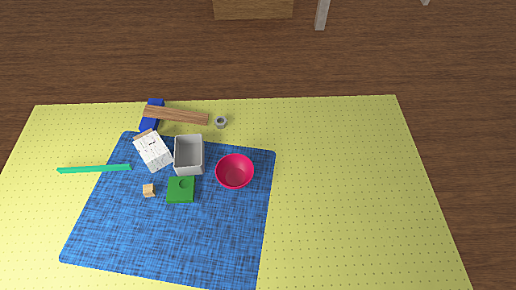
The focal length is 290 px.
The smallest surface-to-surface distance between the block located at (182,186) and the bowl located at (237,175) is 66 millimetres.
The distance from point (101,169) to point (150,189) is 184 millimetres.
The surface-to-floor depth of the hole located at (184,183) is 6 millimetres.
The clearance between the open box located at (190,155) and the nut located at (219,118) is 70 millimetres.
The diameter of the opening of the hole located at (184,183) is 32 millimetres.
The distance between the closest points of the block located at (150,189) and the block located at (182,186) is 38 millimetres.
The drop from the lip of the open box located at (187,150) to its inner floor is 46 millimetres.
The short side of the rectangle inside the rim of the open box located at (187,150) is 76 millimetres.
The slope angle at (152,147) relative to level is 0 deg.
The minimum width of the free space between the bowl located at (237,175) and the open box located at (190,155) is 41 millimetres.
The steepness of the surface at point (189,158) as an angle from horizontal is 0 deg.
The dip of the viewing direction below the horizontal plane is 57 deg.
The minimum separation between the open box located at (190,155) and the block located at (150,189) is 71 millimetres.
